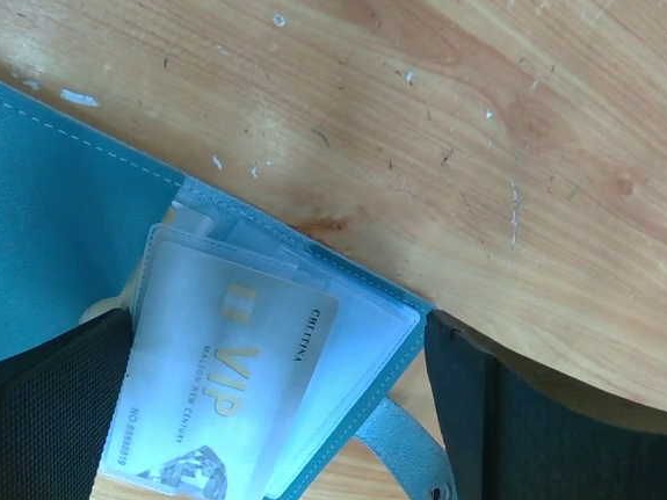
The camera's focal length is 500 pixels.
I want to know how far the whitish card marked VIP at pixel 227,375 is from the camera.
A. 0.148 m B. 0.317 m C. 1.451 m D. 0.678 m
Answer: A
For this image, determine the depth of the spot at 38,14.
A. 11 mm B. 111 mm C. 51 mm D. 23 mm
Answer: B
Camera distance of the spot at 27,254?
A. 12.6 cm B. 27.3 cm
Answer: A
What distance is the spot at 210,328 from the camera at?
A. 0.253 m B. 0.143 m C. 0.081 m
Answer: B
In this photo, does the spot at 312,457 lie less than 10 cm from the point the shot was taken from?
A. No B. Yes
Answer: A
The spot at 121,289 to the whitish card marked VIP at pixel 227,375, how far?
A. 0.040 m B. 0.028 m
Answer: A
